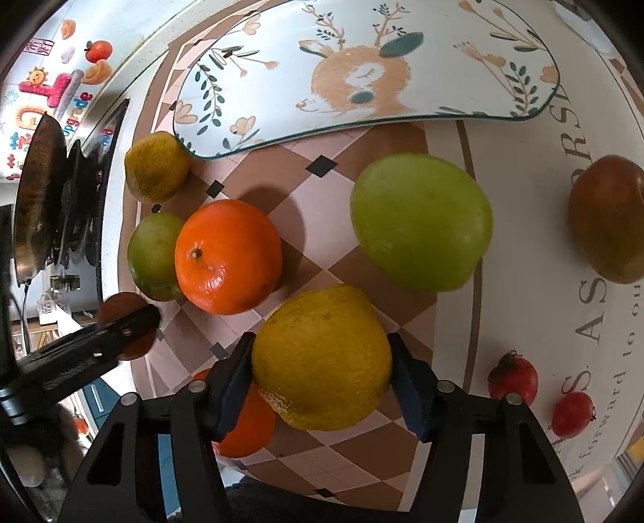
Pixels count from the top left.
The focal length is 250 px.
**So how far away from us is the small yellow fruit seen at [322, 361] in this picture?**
8.3 cm

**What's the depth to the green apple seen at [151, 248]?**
13.0 cm

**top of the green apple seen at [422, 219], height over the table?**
5.2 cm

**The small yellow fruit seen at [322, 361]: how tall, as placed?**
5.8 cm

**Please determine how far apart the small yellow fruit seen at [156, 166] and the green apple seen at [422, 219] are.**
16.7 cm

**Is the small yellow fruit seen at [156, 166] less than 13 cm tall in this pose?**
Yes

